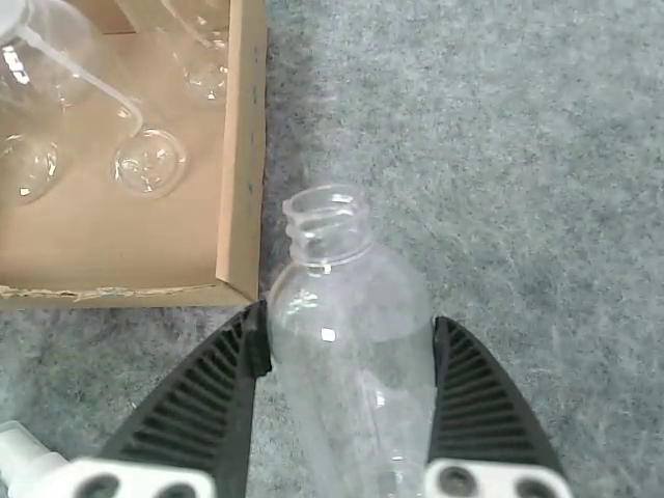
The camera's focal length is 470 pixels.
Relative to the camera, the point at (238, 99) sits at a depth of 8 inches.
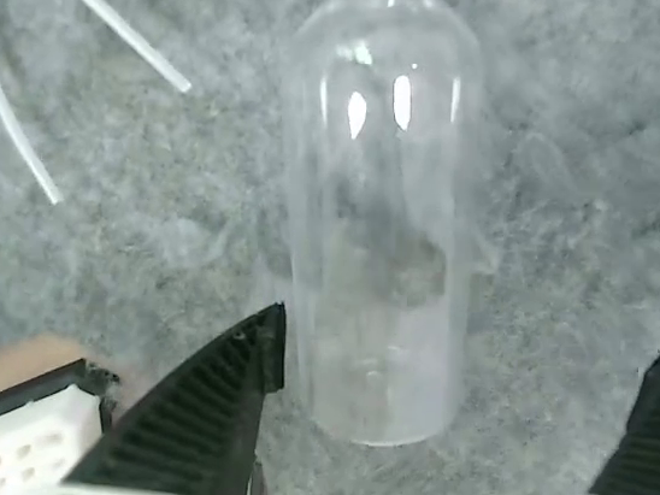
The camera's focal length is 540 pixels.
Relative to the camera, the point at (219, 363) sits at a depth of 4 inches.
